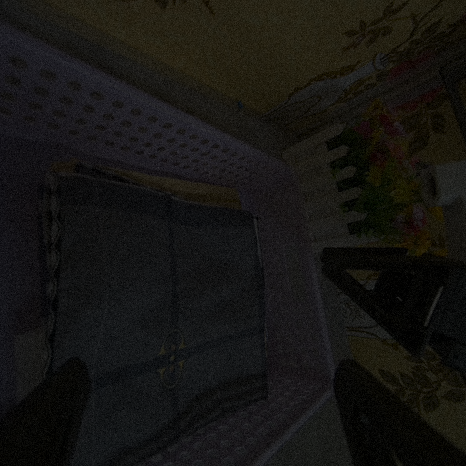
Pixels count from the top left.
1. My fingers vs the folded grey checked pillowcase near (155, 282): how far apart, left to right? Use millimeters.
Probably 41 millimeters left.
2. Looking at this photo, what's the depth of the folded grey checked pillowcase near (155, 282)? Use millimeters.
That's 204 millimeters.
